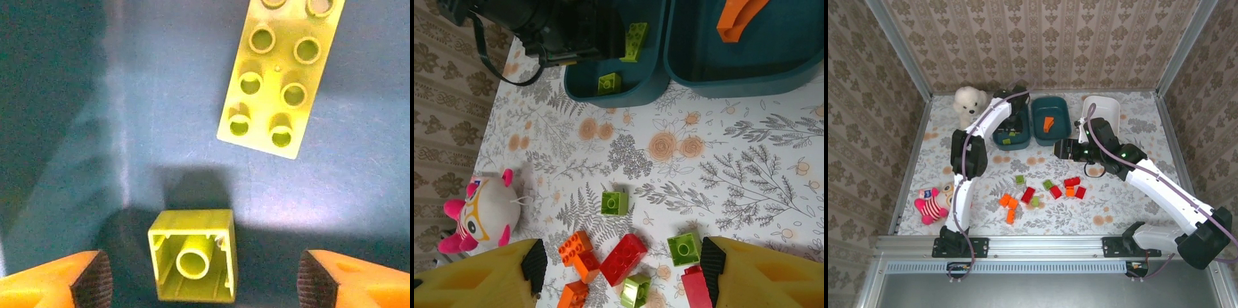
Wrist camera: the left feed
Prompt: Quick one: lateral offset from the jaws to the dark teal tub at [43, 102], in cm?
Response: Left by 5.1 cm

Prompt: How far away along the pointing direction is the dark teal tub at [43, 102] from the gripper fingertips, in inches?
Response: 1.4 in

